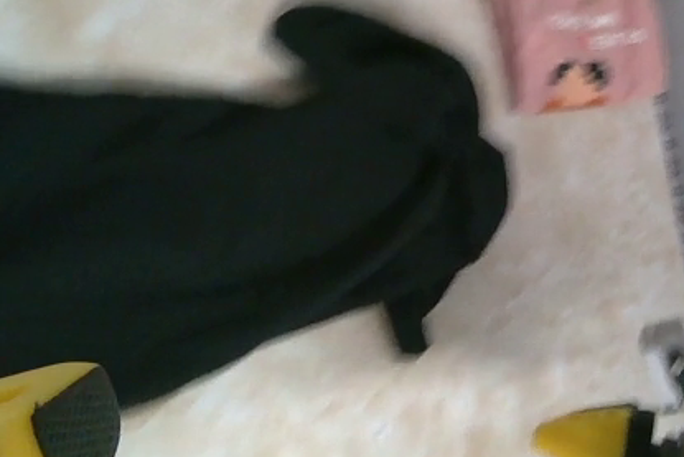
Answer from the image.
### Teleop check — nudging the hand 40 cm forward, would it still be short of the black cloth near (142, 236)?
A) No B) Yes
A

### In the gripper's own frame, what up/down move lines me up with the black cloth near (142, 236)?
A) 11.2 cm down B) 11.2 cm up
A

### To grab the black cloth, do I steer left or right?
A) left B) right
A

